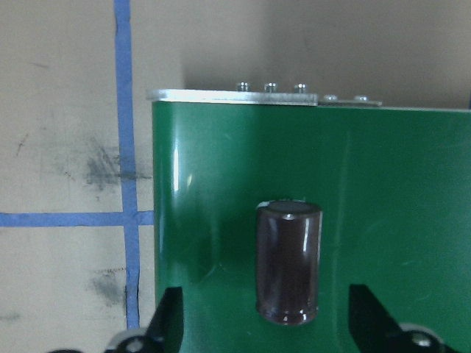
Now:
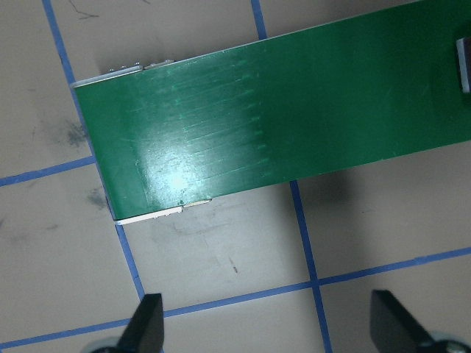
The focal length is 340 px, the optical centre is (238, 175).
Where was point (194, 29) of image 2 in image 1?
[373, 48]
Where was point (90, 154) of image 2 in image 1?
[119, 210]
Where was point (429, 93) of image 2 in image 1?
out of view
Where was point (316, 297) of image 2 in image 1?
out of view
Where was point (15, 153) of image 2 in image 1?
out of view
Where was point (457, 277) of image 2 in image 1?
out of view
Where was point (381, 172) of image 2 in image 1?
out of view
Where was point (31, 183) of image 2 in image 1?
out of view
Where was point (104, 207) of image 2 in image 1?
[117, 303]
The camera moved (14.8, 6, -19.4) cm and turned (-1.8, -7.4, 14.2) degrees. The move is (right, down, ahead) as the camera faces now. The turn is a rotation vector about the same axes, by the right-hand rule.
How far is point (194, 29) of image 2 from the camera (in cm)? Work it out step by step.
Match in image 1: (373, 48)
Lens distortion: small
Without the rotation = (373, 48) rotated by (1.8, 7.4, -14.2) degrees = (388, -9)
Disparity in x = 388 - 194 = 194 px
Pixels from centre = 388 - 238 = 150 px
Depth = (focal length · move right - pixels from centre · move ahead) / disparity = (340 · 14.8 - 150 · (-19.4)) / 194 = (5032 - (-2910)) / 194 = 7942 / 194 = 40.9 cm
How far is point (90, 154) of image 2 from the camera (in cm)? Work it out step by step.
Match in image 1: (119, 210)
Lens distortion: small
Without the rotation = (119, 210) rotated by (1.8, 7.4, -14.2) degrees = (177, 220)
Disparity in x = 177 - 90 = 87 px
Pixels from centre = 177 - 238 = -61 px
Depth = (focal length · move right - pixels from centre · move ahead) / disparity = (340 · 14.8 - (-61) · (-19.4)) / 87 = (5032 - 1183.4) / 87 = 3848.6 / 87 = 44.2 cm
